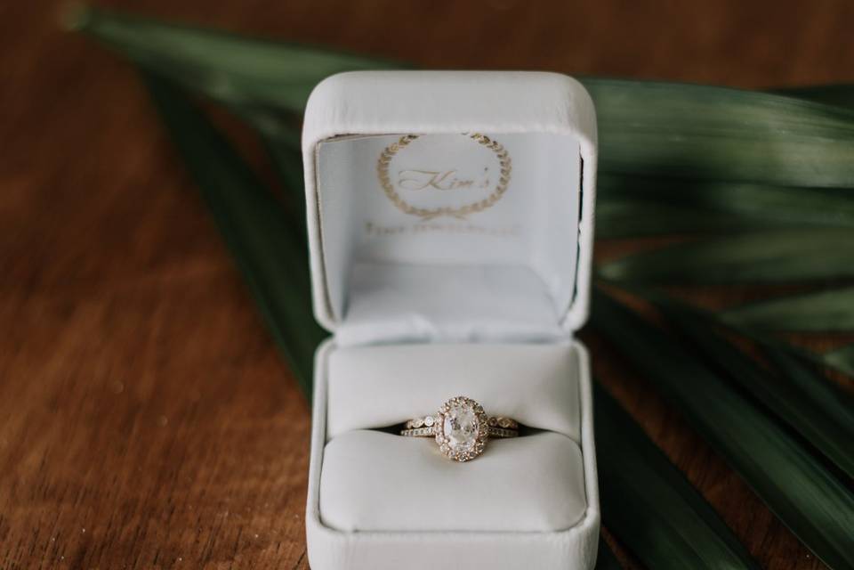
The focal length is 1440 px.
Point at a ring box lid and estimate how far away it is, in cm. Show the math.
Position in the image: (449, 205)
Edge pixels: (308, 199), (591, 210)
Apparent size = √((591 − 308)² + (210 − 199)²) = 283 px
True size ≈ 4.9 cm
Depth = focal length × true size / apparent size = 1440 × 4.9 / 283 = 24.9 cm
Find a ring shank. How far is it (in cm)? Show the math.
Position in the image: (429, 426)
Edge pixels: (400, 430), (518, 427)
Apparent size = √((518 − 400)² + (430 − 427)²) = 118 px
True size ≈ 1.9 cm
Depth = focal length × true size / apparent size = 1440 × 1.9 / 118 = 23.2 cm
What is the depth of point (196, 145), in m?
0.304
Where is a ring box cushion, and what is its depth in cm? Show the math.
Position in the image: (418, 462)
Edge pixels: (327, 443), (578, 435)
Apparent size = √((578 − 327)² + (443 − 435)²) = 251 px
True size ≈ 4.1 cm
Depth = focal length × true size / apparent size = 1440 × 4.1 / 251 = 23.5 cm
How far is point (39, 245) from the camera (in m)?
0.294
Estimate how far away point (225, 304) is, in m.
0.283
